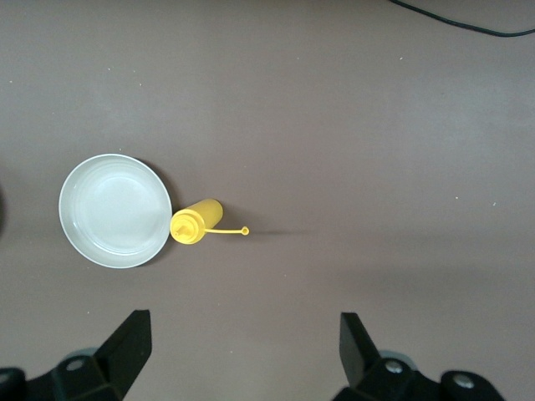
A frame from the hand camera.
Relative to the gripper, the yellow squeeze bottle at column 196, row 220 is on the left.
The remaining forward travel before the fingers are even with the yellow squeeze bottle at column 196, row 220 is 272 millimeters.
